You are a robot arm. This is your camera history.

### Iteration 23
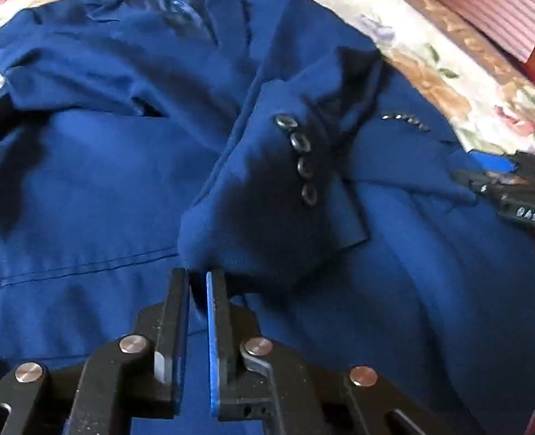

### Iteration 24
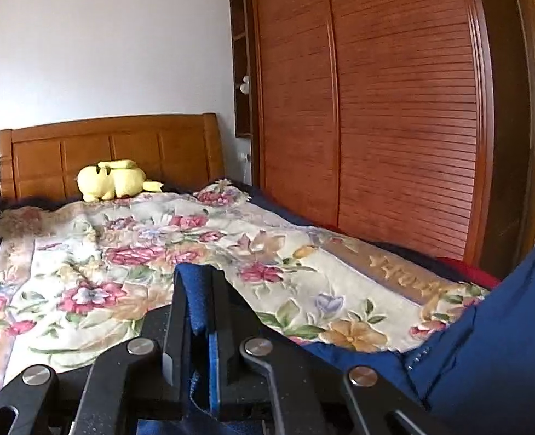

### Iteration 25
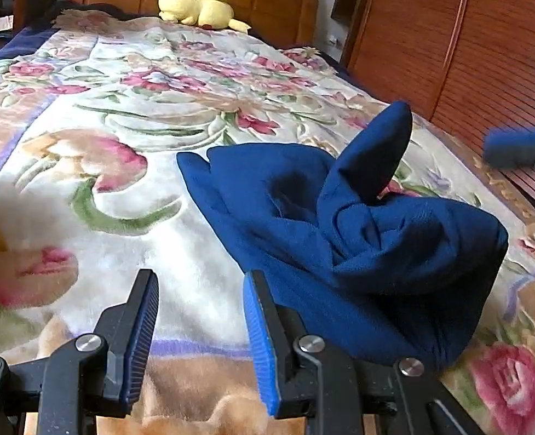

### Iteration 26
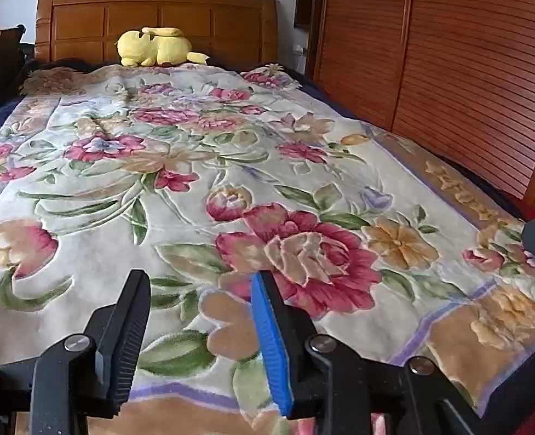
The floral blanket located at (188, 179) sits 64.5 cm from the camera.
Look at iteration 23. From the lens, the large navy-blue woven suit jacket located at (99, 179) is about 17.9 cm away.
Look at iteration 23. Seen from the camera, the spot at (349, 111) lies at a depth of 26.3 cm.
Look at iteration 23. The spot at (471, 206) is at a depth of 25.4 cm.
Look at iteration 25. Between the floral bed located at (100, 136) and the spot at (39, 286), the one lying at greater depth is the floral bed located at (100, 136).
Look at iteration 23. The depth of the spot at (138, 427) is 11.6 cm.
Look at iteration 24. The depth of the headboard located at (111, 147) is 175.9 cm.
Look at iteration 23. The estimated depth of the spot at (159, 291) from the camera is 15.4 cm.
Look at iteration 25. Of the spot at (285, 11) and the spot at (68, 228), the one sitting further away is the spot at (285, 11).
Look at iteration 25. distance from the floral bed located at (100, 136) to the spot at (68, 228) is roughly 18.4 cm
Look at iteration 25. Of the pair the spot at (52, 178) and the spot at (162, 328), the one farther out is the spot at (52, 178).
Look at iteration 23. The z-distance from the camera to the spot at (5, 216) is 14.3 cm.
